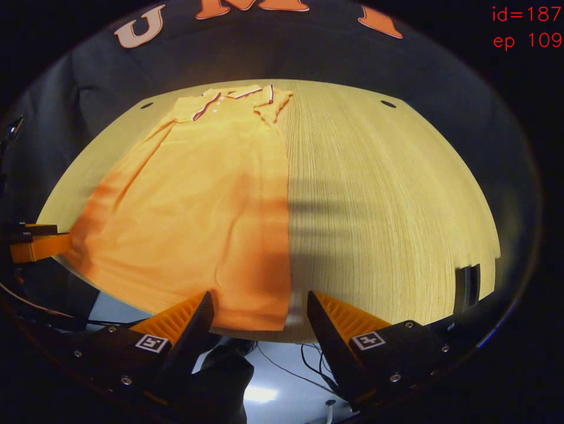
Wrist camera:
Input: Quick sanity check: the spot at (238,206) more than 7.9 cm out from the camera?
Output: Yes
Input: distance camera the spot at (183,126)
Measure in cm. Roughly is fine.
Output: 29
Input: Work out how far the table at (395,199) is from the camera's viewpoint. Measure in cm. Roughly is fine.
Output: 21
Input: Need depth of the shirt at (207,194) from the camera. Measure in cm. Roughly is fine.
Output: 20
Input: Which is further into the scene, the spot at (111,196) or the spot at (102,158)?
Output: spot at (102,158)
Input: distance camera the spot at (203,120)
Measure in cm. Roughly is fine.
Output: 30
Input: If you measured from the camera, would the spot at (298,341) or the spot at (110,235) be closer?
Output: spot at (298,341)
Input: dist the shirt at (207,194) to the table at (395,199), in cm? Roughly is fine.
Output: 23
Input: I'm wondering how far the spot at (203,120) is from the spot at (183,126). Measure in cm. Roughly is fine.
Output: 4
